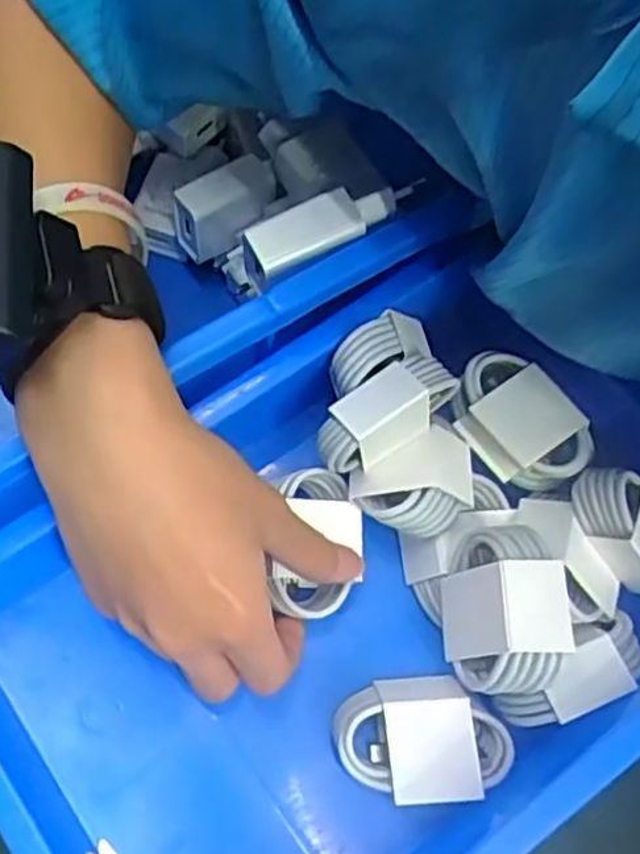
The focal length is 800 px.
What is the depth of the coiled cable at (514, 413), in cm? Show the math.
Endpoints: (467, 363), (574, 477)
Real span ≈ 7.0 cm
Apparent span = √((574 - 467)² + (477 - 363)²) = 156 px
Depth = focal length × real span / apparent span = 800 × 7.0 / 156 = 35.9 cm
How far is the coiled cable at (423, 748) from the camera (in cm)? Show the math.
Endpoints: (333, 742), (513, 742)
Real span ≈ 7.5 cm
Apparent span = 513 - 333 = 180 px
Depth = focal length × real span / apparent span = 800 × 7.5 / 180 = 33.3 cm
